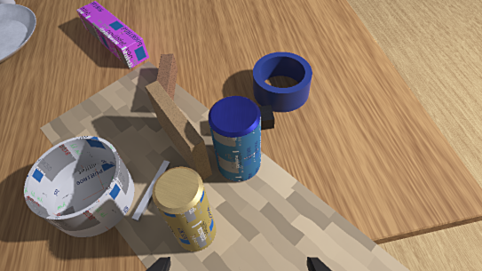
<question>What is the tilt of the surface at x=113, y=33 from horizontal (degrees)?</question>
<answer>1°.</answer>
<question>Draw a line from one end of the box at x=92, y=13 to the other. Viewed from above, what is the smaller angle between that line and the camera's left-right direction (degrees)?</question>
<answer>46°.</answer>
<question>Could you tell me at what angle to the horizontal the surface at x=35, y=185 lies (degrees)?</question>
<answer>89°.</answer>
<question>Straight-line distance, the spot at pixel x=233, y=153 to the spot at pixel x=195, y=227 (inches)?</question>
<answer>4.1 inches.</answer>
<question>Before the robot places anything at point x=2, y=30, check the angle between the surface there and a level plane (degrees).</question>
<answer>0°.</answer>
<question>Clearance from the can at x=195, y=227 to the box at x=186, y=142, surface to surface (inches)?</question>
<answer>1.9 inches.</answer>
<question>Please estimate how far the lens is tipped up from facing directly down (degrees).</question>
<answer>35°.</answer>
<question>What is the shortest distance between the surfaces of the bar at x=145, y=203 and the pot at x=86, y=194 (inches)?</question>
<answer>0.6 inches.</answer>
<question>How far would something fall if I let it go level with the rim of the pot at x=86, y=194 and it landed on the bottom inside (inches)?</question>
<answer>2.6 inches.</answer>
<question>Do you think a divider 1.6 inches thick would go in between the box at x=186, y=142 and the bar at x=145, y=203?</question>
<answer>Nope.</answer>
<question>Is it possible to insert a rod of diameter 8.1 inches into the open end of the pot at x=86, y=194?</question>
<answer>Nope.</answer>
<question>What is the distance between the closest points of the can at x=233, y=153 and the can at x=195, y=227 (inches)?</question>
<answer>2.3 inches.</answer>
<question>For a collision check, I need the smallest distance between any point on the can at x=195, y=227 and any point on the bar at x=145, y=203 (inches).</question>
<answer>2.2 inches.</answer>
